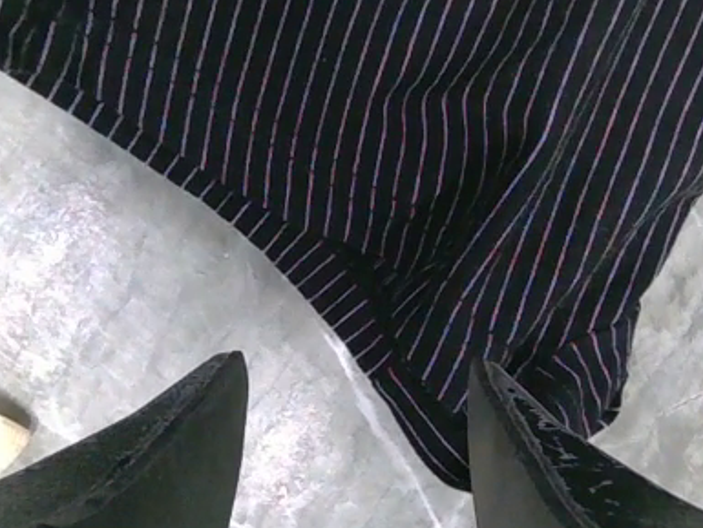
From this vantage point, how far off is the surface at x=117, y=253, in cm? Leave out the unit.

20

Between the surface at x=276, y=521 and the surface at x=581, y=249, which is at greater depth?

surface at x=276, y=521

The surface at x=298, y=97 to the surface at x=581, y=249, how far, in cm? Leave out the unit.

7

